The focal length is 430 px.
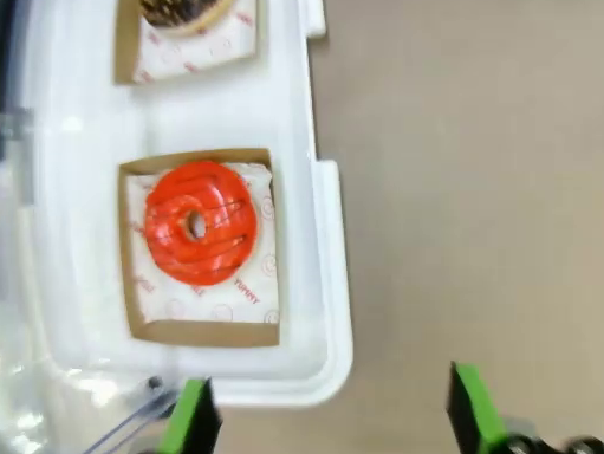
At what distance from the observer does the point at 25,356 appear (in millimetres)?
379

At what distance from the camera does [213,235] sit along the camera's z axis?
0.30 metres

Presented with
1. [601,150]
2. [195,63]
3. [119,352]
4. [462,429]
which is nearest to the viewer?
[462,429]

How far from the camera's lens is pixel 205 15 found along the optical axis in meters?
0.31

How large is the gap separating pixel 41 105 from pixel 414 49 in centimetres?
35.6

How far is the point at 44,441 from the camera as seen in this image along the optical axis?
15.99 inches

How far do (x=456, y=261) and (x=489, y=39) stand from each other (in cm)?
17.9

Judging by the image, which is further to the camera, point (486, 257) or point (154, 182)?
point (154, 182)

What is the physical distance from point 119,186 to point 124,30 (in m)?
0.14

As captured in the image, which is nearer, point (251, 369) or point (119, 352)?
point (251, 369)

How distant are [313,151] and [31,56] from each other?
32.1 cm

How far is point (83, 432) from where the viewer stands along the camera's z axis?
15.37 inches

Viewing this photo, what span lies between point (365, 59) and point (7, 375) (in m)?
0.50

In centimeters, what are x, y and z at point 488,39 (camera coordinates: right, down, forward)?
(14.7, -15.1, 29.7)

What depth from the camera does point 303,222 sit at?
324 millimetres

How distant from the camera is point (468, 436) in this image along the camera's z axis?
0.10 metres

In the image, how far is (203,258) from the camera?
0.995ft

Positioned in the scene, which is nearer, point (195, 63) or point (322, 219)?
point (322, 219)

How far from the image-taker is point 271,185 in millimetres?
321

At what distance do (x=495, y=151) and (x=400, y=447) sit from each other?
25.0cm

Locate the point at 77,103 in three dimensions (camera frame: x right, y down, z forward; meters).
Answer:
(-0.219, -0.124, 0.369)

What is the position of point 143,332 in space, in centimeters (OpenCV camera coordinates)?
(-13.2, 8.6, 33.1)

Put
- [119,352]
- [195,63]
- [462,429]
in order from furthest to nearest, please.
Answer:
[119,352] → [195,63] → [462,429]
